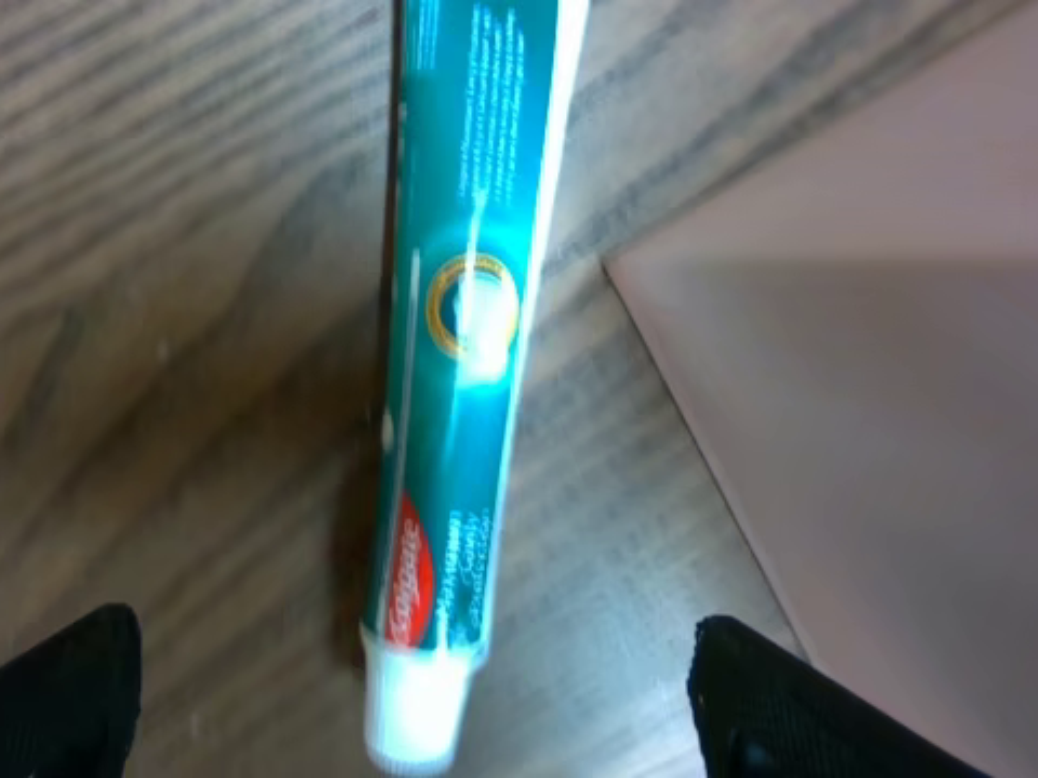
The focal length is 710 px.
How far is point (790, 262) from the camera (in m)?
0.127
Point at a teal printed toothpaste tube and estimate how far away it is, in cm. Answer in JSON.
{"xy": [489, 50], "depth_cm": 10.1}
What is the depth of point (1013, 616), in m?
0.142
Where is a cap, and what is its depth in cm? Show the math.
Position in the image: (416, 681)
Opposite edges: (366, 705), (458, 720)
Size in the image = √((458 − 366)² + (720 − 705)²) = 93 px
True size ≈ 1.6 cm
Depth = focal length × true size ÷ size in the image = 710 × 1.6 ÷ 93 = 12.2 cm
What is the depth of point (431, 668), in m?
0.117
